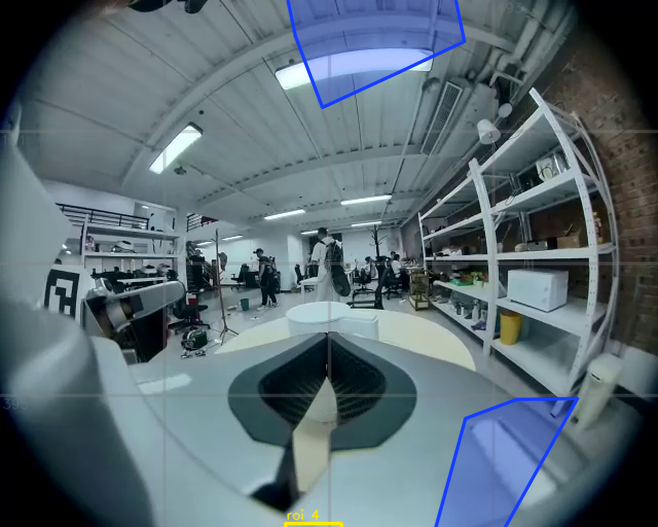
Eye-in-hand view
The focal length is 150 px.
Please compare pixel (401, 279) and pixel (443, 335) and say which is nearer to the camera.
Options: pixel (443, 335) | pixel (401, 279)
pixel (443, 335)
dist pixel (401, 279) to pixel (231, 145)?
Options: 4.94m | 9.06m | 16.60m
4.94m
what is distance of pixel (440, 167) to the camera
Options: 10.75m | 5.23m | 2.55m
2.55m
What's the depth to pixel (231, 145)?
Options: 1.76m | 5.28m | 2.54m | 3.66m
1.76m
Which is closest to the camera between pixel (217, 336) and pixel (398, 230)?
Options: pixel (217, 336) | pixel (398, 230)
pixel (217, 336)
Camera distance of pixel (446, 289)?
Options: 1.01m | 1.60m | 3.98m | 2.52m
2.52m
